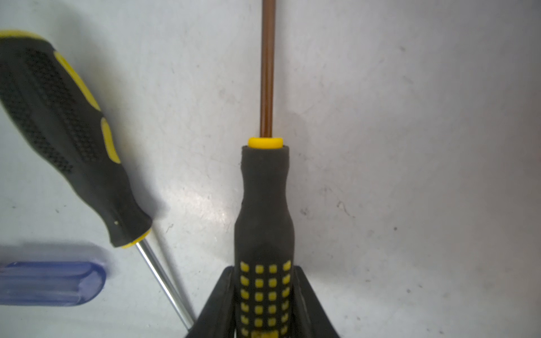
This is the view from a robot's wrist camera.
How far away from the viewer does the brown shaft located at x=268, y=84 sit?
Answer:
Roughly 0.074 metres.
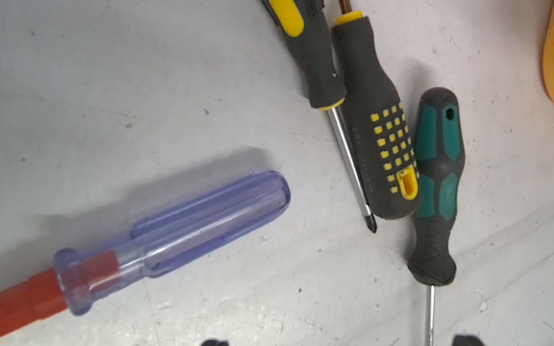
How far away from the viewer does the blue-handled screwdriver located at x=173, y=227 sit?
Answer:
Roughly 0.150 metres.
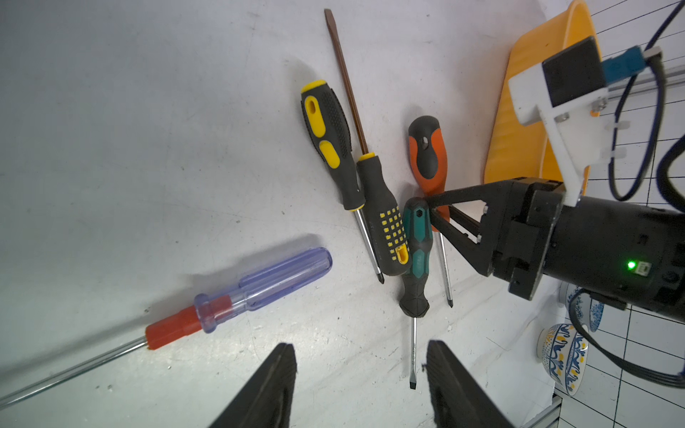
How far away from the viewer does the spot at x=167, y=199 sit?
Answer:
Roughly 0.127 metres.
